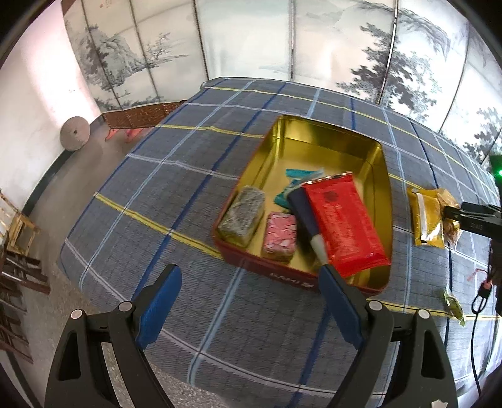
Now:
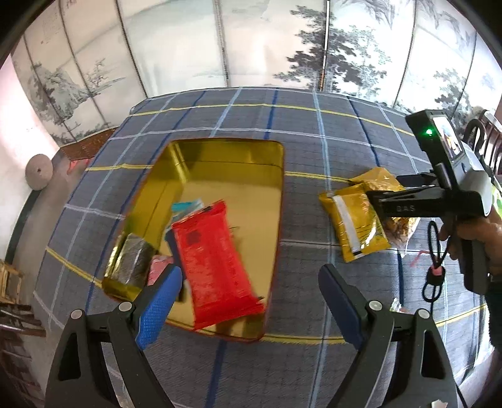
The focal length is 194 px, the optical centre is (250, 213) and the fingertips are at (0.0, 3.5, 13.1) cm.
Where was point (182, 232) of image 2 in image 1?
[317, 191]
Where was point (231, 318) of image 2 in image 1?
[368, 267]
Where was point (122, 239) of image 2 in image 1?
[235, 190]
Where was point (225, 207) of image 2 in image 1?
[352, 178]
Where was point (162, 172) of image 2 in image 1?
[270, 141]
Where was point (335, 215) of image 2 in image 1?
[415, 208]
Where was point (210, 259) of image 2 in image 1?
[349, 216]
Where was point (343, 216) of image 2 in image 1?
[421, 210]
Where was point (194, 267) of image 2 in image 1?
[335, 221]
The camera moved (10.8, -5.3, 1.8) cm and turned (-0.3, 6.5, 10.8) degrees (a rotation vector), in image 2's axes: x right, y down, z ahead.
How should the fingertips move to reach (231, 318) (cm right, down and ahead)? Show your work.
In image 1: (368, 267)
Lens distortion: too large to triangulate
Estimated depth: about 13.6 cm
Right of the camera: about -1.5 cm
Down from the camera: about 8.3 cm
Offset = (right, down, depth) - fingertips = (-1.5, 8.3, 13.6) - (0.0, 3.5, 13.1) = (-1.5, 4.8, 0.5) cm
Would the fingertips close on that exact spot? no
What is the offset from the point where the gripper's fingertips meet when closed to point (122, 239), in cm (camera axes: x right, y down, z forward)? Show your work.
In image 1: (235, 190)
Lens distortion: too large to triangulate
Estimated depth: about 18.9 cm
Right of the camera: about -15.0 cm
Down from the camera: about 3.1 cm
Offset = (right, down, depth) - fingertips = (-15.0, 3.1, 18.9) - (0.0, 3.5, 13.1) = (-15.0, -0.4, 5.8) cm
Would the fingertips close on that exact spot? no
